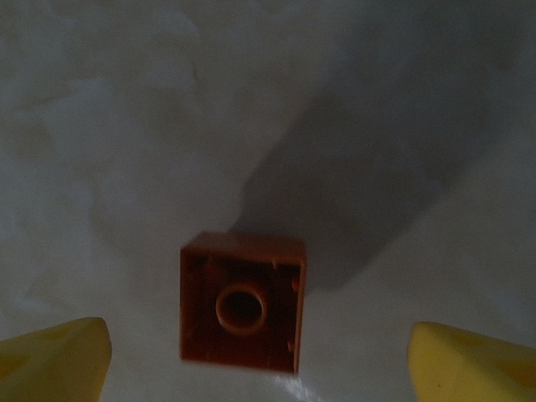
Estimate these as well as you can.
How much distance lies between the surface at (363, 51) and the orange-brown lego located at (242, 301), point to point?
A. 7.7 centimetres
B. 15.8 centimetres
A
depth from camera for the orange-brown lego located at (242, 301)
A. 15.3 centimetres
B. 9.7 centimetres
B
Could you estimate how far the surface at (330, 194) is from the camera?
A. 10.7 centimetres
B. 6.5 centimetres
A
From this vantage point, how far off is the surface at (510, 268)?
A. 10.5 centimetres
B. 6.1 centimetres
A
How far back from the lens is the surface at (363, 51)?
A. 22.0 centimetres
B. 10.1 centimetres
B
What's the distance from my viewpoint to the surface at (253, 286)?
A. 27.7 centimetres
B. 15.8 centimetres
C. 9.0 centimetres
C
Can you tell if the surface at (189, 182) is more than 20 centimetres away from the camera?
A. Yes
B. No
B
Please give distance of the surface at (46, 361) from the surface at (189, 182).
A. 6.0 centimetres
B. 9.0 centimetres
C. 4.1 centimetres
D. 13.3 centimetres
A
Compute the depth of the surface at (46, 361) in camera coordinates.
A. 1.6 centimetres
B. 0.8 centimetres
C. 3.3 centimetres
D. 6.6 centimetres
D
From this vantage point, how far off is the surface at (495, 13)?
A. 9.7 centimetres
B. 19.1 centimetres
A
